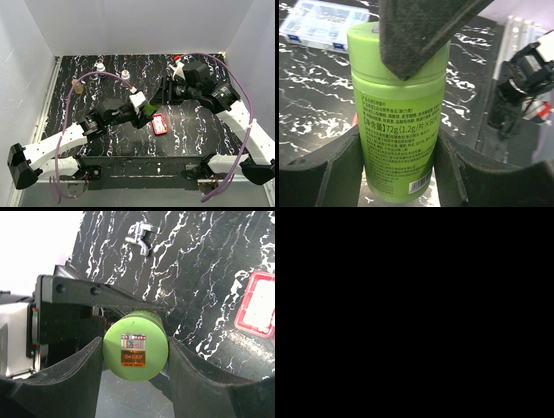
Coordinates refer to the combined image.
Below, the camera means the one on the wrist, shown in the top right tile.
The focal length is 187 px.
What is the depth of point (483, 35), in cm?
54.8
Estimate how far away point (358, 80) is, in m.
0.09
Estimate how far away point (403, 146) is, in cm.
9.8
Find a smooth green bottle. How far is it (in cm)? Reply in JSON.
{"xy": [398, 112], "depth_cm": 8.7}
